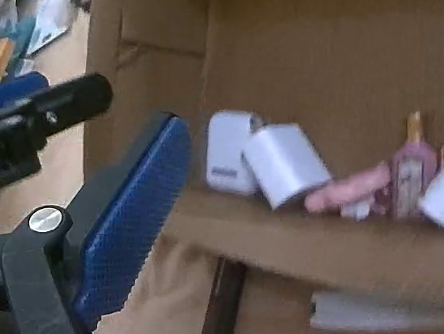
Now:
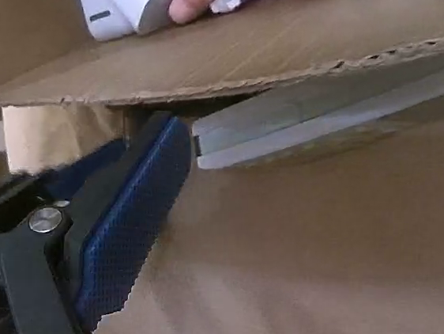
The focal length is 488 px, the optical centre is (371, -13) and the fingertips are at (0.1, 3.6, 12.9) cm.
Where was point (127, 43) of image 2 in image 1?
[256, 212]
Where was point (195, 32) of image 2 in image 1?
[323, 225]
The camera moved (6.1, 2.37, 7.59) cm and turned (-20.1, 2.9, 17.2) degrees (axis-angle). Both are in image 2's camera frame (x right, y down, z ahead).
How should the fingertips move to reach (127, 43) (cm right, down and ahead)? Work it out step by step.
Same point in image 1: (256, 212)
Lens distortion: too large to triangulate
Estimated depth: about 20.5 cm
Right of the camera: about -11.3 cm
Down from the camera: about 2.6 cm
From the fingertips = (right, down, depth) - fingertips = (-11.3, 2.6, 20.5) - (0.1, 3.6, 12.9) = (-11.4, -1.0, 7.6) cm
Between the fingers? no
